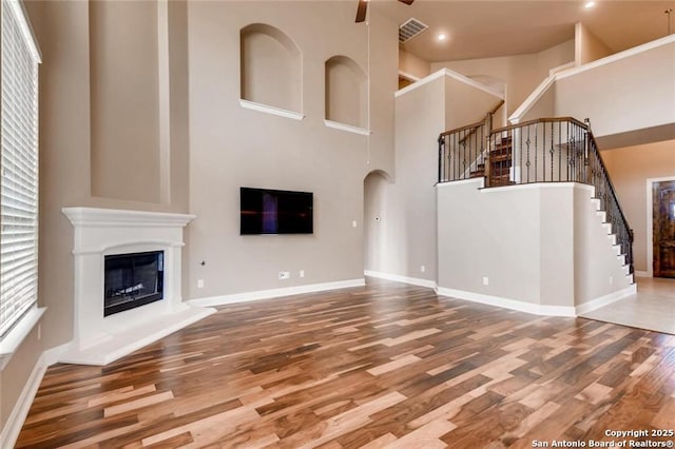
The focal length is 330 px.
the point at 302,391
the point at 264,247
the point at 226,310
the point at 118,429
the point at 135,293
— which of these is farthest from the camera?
the point at 264,247

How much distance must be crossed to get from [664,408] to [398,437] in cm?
186

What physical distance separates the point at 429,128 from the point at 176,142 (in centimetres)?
466

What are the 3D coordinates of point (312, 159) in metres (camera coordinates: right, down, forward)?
(-0.46, -1.21, 6.21)

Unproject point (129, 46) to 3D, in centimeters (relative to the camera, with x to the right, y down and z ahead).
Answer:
(-257, -219, 412)

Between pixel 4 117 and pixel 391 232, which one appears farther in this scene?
pixel 391 232

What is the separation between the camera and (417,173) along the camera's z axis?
6.98m

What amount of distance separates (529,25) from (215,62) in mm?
6838

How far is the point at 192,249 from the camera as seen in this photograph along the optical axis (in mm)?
4906

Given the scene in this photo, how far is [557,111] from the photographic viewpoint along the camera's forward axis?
6.77m

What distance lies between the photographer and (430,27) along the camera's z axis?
25.0ft

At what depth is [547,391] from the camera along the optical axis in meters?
2.44

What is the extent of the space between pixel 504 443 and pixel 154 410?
2.16 meters

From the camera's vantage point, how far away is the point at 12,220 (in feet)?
7.22

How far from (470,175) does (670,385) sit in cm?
429

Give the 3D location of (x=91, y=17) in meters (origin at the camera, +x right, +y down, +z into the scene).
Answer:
(-2.73, -2.30, 3.70)

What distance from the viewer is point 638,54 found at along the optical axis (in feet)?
18.5

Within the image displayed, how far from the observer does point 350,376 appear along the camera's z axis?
267 centimetres

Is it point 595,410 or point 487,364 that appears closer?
point 595,410

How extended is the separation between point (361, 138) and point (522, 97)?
5030 millimetres

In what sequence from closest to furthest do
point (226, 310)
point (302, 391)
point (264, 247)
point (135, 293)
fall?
point (302, 391) → point (135, 293) → point (226, 310) → point (264, 247)

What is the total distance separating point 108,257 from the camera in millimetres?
3646
